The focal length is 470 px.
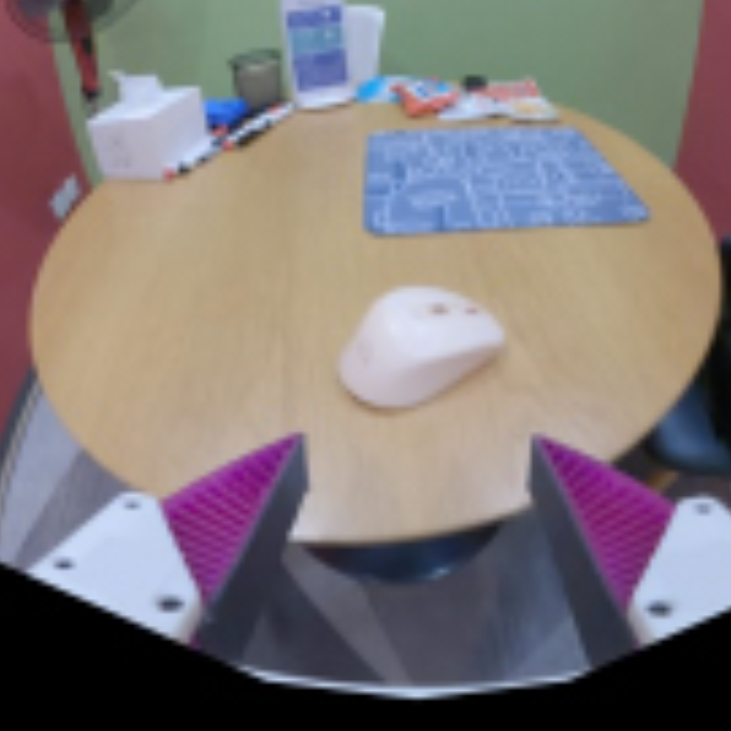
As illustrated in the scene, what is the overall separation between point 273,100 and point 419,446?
0.650 metres

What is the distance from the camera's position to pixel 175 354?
353 millimetres

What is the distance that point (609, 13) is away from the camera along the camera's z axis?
1102mm

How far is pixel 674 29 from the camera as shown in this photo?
43.35 inches

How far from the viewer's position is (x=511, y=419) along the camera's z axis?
0.948ft

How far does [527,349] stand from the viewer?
12.80 inches

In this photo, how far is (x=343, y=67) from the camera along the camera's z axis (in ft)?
2.115

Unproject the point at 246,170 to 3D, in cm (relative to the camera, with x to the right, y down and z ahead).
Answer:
(-15.7, -24.0, 55.3)

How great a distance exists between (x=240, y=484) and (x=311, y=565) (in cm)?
93.6

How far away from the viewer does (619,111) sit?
1.385 metres

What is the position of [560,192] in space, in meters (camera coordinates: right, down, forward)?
(0.208, -0.181, 0.452)

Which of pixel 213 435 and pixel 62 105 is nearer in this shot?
pixel 213 435

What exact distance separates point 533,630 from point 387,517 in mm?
788

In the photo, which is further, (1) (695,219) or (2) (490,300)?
(1) (695,219)

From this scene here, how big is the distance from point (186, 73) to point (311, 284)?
1.387m

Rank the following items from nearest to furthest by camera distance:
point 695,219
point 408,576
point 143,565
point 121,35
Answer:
point 143,565 < point 695,219 < point 408,576 < point 121,35

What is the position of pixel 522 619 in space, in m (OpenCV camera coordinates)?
(0.294, 0.540, 0.828)

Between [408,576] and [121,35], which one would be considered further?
[121,35]

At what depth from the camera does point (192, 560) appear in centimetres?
9.4

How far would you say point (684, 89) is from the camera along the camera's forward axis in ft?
4.187

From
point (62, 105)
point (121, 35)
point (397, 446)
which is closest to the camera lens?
point (397, 446)

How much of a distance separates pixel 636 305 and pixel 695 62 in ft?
5.548

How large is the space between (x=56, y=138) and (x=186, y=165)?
1298 mm
